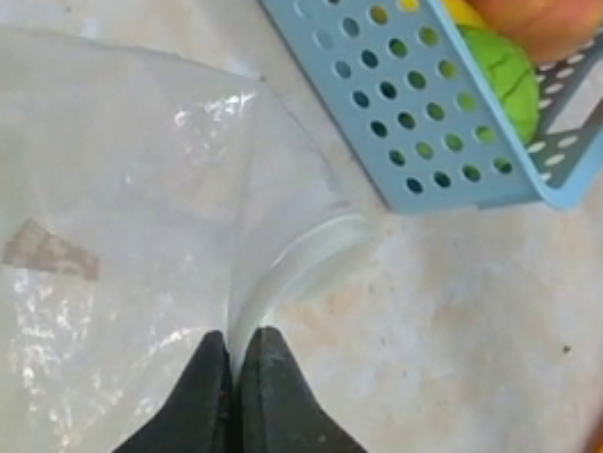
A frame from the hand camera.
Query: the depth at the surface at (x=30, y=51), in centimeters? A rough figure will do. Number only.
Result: 33
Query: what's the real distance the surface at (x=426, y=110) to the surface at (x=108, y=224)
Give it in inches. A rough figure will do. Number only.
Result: 5
